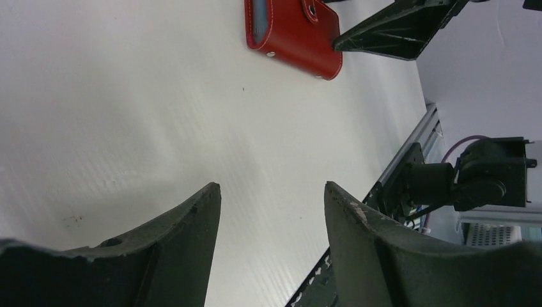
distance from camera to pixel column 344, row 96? roughly 32.7 cm
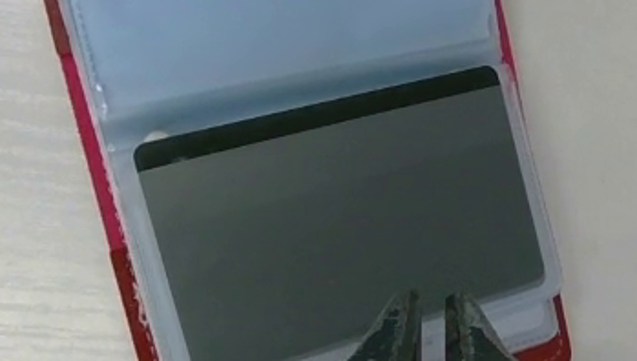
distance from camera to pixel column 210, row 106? roughly 18.0 cm
